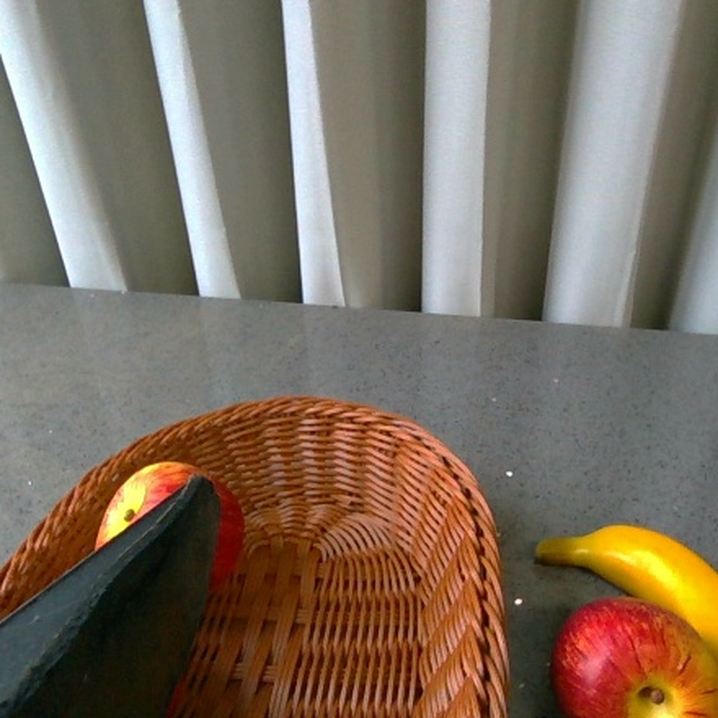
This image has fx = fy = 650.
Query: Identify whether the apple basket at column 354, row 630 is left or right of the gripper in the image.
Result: Left
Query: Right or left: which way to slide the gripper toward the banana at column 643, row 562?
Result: Right
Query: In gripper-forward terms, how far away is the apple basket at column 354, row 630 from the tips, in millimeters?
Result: 152 millimeters
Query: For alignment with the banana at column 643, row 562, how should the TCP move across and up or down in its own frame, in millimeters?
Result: 120 millimeters right, 212 millimeters down
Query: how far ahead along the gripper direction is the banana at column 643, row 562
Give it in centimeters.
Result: 18.5 centimeters
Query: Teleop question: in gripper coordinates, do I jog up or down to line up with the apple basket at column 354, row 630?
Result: Down
